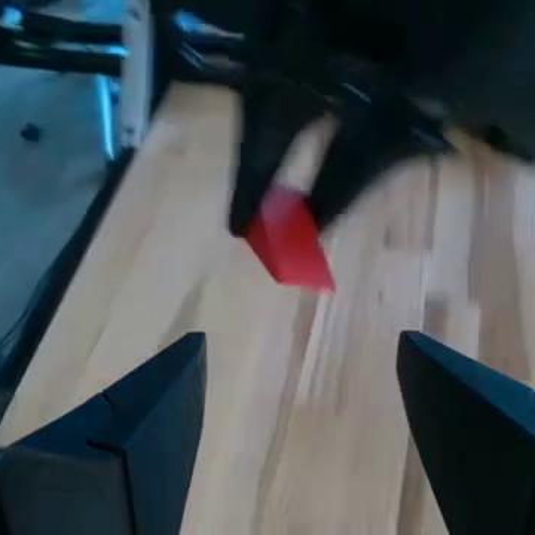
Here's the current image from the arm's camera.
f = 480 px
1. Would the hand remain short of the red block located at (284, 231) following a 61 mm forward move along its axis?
Yes.
